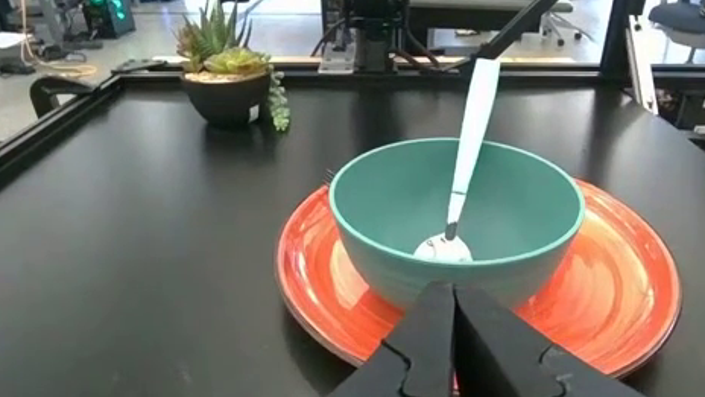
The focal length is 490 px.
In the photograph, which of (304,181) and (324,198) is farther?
(304,181)

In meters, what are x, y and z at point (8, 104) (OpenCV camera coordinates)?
(-2.033, -0.555, 3.189)

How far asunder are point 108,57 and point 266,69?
12.331 ft

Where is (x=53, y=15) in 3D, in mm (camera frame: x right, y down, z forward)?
(-2170, -1331, 3917)

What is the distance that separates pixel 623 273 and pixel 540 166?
0.09 meters

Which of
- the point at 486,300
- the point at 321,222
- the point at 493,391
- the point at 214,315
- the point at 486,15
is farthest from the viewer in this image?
the point at 486,15

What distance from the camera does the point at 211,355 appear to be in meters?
0.30

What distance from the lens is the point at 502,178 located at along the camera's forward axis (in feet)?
1.12

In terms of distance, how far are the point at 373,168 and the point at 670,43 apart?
3.46 metres

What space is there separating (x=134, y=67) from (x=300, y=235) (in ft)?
1.78

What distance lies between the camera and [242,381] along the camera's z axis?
0.28 m

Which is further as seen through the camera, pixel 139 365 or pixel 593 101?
pixel 593 101

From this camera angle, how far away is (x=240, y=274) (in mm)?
365

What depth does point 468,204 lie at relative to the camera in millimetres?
354

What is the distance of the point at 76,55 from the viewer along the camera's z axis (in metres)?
3.97

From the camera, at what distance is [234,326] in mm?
319

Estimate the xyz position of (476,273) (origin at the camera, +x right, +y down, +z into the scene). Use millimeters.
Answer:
(62, 37, 239)

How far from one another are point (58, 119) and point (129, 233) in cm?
27.2

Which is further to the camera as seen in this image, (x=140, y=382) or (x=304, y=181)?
(x=304, y=181)

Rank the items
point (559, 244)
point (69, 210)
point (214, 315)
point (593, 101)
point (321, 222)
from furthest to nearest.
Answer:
1. point (593, 101)
2. point (69, 210)
3. point (321, 222)
4. point (214, 315)
5. point (559, 244)

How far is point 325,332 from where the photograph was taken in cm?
27.4

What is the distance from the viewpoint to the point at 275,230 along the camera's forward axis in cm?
41.3

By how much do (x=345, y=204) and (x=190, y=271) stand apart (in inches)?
5.38
